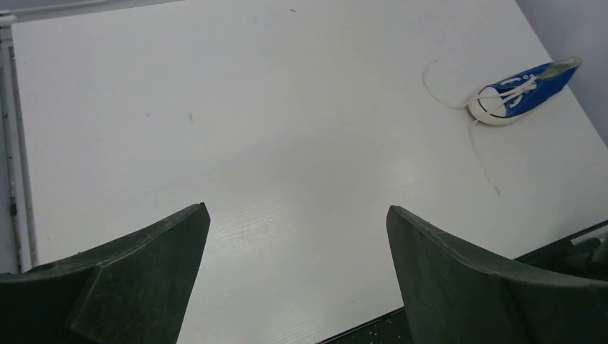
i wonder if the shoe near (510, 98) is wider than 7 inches no
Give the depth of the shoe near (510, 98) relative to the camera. 61.0 centimeters
